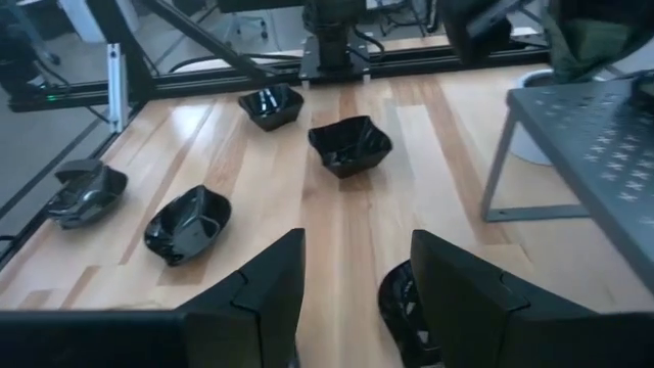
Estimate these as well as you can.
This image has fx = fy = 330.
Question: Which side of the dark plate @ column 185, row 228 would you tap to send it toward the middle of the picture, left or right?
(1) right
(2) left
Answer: (2)

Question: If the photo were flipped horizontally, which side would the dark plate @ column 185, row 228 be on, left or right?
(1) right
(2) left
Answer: (1)

